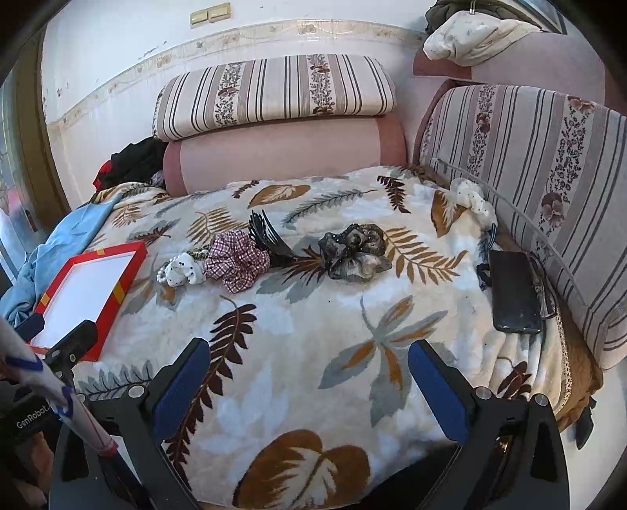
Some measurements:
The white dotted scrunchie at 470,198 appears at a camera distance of 0.355 m.
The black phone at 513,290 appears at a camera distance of 0.251 m.
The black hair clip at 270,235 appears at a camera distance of 0.380 m.
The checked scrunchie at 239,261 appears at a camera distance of 0.316 m.
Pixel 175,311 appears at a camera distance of 0.300 m.
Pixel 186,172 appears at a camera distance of 0.652 m.
